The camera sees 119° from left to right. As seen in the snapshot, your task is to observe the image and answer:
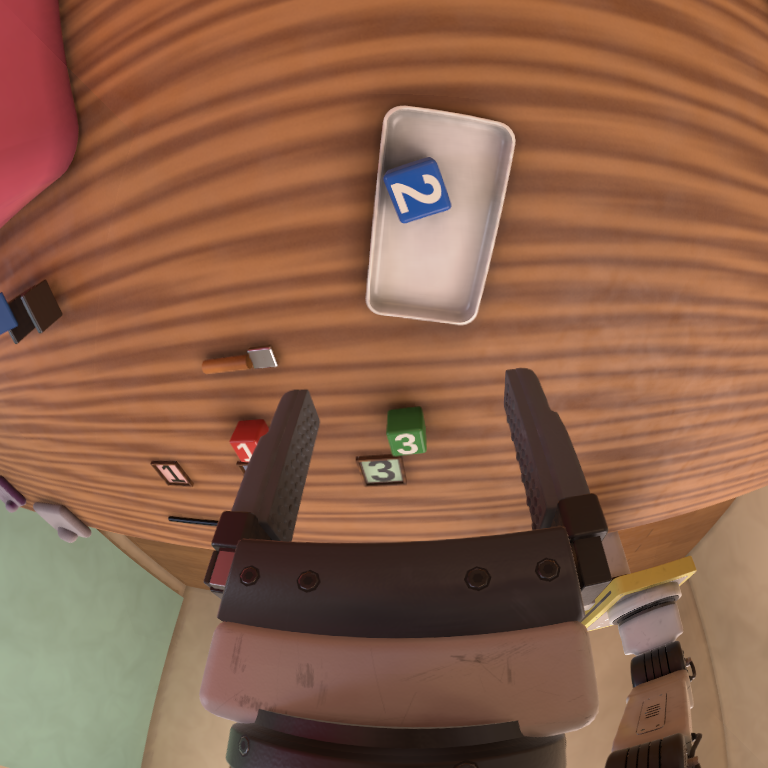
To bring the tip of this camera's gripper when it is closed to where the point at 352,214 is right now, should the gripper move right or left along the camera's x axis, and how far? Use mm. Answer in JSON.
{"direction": "left", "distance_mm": 35}

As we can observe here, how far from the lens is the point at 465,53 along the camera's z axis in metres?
0.196

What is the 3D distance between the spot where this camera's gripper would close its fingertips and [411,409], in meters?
0.284

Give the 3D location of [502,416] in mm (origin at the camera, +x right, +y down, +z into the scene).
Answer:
(140, 38, 420)

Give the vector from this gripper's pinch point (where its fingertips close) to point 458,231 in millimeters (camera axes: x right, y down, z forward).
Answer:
(55, -133, 159)

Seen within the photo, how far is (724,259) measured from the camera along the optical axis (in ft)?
0.870

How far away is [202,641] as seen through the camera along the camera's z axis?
304.6cm

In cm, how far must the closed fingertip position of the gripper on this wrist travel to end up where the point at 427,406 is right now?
29.0

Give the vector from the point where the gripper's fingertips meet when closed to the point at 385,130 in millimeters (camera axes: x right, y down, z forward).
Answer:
(-7, -190, 97)

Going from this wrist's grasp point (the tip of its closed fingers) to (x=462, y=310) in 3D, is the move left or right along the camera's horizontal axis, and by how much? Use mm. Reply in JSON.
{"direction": "right", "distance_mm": 65}

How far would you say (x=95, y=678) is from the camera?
1.803 meters

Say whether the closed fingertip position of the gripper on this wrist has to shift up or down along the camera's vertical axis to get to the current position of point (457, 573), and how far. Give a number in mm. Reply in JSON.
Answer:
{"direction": "down", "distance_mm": 29}

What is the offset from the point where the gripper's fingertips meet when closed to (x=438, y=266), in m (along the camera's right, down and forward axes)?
(0.039, -0.108, 0.180)

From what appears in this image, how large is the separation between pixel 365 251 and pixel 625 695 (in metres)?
4.019

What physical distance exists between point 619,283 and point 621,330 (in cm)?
5.7

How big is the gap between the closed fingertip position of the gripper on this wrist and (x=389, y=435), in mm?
267

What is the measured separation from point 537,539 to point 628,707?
49.5 cm

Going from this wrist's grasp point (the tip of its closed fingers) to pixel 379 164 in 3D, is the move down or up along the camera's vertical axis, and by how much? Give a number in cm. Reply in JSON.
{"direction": "up", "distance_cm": 16.9}

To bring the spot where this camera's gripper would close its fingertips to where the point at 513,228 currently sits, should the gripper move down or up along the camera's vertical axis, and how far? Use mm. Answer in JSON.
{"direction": "up", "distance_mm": 138}

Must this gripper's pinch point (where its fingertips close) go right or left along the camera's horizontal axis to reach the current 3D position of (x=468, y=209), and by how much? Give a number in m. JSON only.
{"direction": "right", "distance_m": 0.061}
